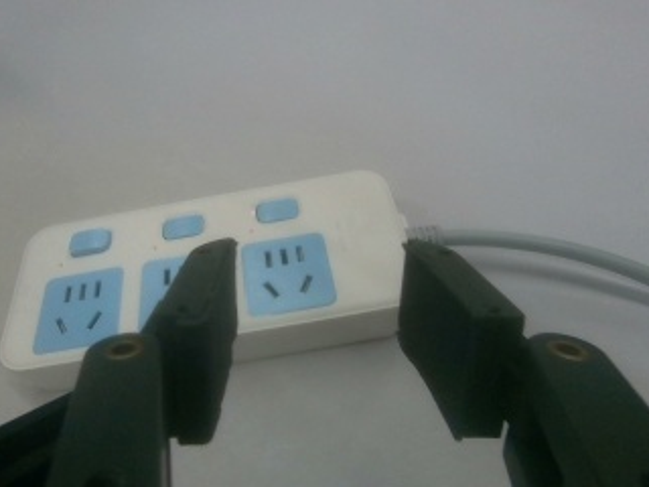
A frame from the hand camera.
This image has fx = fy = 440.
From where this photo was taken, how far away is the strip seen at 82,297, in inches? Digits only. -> 6.7
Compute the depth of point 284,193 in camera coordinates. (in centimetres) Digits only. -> 19.8
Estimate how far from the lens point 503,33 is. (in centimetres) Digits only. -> 30.9
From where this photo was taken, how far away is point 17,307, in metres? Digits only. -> 0.169
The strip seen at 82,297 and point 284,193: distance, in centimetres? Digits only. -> 9.6
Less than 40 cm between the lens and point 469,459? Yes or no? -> Yes.
